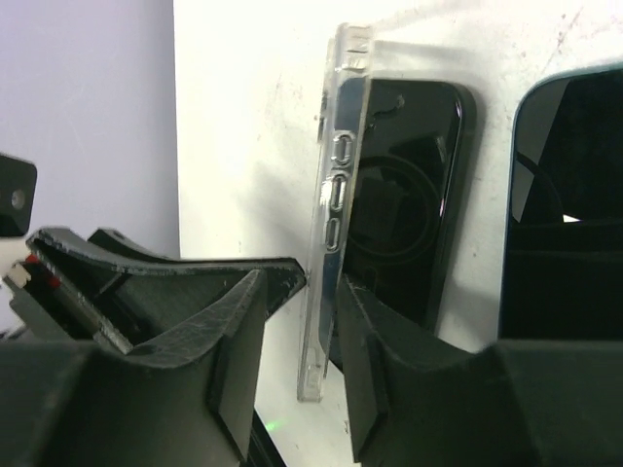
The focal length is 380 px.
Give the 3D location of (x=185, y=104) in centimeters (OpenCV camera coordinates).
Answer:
(-13.2, -13.6, 40.6)

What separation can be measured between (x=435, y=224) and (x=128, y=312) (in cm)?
14.3

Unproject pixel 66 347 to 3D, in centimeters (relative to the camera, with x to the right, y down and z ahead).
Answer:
(-2.2, 1.0, 3.4)

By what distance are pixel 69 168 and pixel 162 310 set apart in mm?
369

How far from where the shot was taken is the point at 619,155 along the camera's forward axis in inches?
3.50

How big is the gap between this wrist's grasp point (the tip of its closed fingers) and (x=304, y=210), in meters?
0.08

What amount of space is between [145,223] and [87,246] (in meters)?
0.38

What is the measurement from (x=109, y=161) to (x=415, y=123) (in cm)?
44.5

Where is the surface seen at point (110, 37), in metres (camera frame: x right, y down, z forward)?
(-0.222, -0.218, 0.424)

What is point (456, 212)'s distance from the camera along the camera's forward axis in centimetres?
13.5

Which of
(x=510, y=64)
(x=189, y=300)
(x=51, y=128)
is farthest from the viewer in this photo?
(x=51, y=128)

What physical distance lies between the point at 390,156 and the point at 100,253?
0.454ft

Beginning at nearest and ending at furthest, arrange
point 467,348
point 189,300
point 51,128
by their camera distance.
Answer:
point 467,348
point 189,300
point 51,128

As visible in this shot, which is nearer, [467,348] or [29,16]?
[467,348]

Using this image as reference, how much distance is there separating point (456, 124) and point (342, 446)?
192 mm

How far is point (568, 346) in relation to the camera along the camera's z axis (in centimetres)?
3.4

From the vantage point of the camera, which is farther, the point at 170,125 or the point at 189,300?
the point at 170,125

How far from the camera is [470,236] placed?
0.13 metres

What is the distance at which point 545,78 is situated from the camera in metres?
0.10

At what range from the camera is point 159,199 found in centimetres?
52.7

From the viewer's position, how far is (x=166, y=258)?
0.21 meters

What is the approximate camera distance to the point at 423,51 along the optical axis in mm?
140

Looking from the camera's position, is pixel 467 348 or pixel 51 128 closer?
pixel 467 348

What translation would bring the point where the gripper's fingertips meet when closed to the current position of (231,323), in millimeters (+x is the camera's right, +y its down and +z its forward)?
(-16, 3, -57)

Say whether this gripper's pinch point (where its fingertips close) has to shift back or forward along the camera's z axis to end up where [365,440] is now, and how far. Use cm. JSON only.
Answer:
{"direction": "back", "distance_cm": 6.1}

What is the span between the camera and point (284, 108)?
0.755ft

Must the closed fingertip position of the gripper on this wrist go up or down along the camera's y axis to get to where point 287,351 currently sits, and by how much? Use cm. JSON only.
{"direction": "down", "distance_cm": 6.6}
